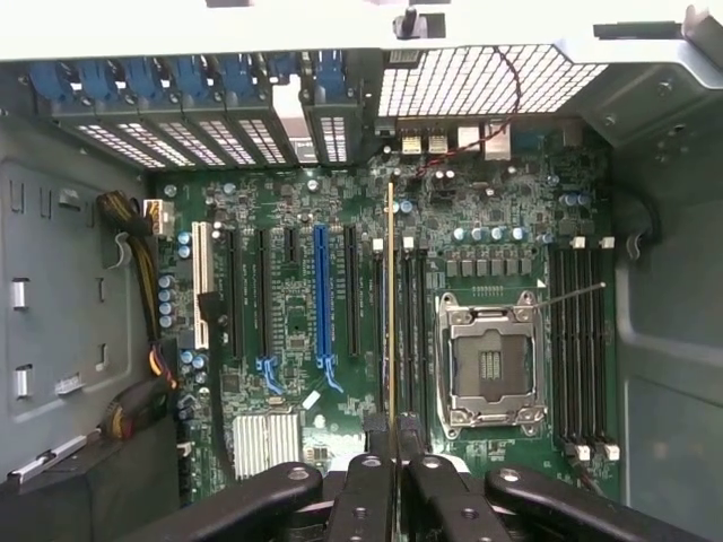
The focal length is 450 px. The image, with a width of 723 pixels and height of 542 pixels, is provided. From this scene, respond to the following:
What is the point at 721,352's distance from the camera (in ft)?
0.77

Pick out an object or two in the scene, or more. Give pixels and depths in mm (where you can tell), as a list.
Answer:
- empty processor socket (491, 361): 316 mm
- ram (392, 294)

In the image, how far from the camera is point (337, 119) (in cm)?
22.5

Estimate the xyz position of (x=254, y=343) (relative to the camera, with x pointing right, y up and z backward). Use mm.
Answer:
(-75, -48, -317)

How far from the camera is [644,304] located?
296 mm

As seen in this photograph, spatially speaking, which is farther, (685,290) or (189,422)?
(189,422)

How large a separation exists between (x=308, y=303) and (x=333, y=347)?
0.118 feet

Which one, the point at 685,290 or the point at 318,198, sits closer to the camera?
the point at 685,290

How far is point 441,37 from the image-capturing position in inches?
6.57

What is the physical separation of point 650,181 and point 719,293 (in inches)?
3.29

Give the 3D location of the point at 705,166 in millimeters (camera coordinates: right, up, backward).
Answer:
(187, 60, -239)

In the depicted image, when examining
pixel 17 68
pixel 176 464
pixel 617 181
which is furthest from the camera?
pixel 617 181

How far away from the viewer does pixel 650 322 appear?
0.29m

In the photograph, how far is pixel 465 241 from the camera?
318 millimetres

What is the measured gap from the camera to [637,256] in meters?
0.30

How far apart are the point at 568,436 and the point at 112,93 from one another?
1.136ft

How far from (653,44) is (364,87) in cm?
13.1

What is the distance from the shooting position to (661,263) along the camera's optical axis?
0.28m
